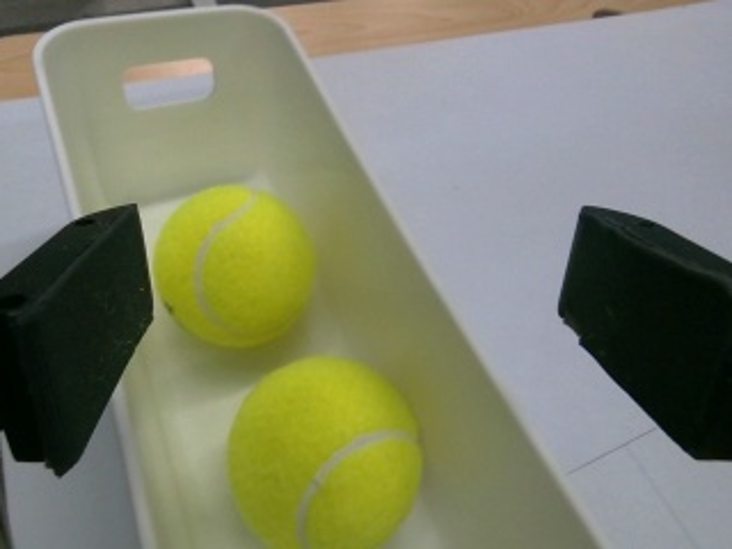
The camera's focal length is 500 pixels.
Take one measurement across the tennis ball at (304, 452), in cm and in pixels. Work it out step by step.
Physical size ≈ 6.4 cm
Edge pixels: (229, 452), (419, 452)
Size in pixels = 419 - 229 = 190 px
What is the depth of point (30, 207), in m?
0.26
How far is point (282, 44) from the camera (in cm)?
20.9
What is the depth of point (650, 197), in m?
0.32
